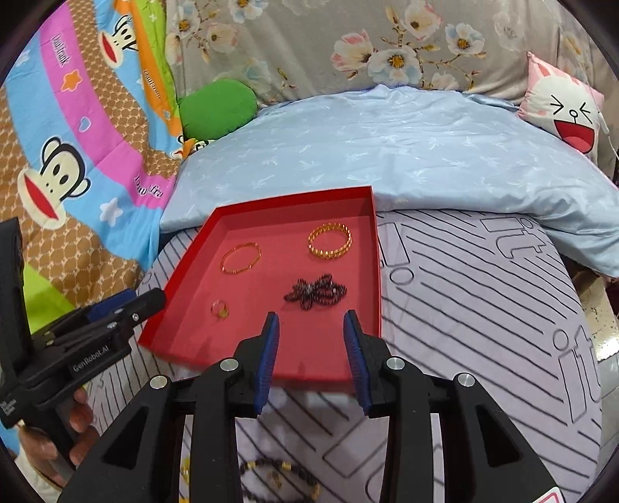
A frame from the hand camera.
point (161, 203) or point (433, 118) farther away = point (433, 118)
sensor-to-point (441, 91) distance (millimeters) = 671
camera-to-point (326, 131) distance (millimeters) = 529
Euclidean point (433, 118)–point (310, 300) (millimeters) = 604
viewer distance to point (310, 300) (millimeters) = 246
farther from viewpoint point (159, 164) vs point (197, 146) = point (197, 146)
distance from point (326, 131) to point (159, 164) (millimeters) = 468
